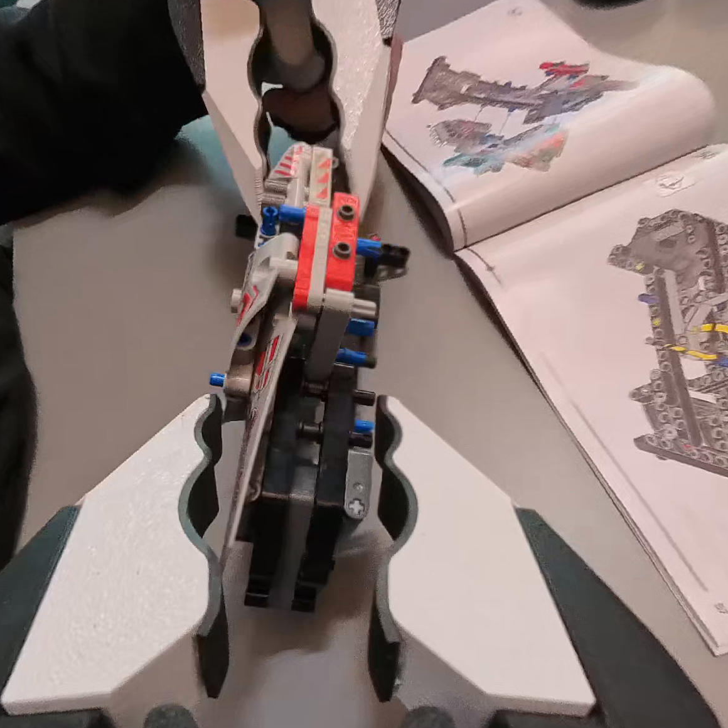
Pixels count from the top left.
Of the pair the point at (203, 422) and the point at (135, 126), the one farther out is the point at (135, 126).
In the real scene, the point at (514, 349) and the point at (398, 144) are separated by 6.1 inches, point to point.
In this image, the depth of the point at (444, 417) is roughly 8.8 inches.
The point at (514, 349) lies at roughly 9.5 inches from the camera.
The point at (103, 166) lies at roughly 14.1 inches from the camera.
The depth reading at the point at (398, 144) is 12.8 inches.
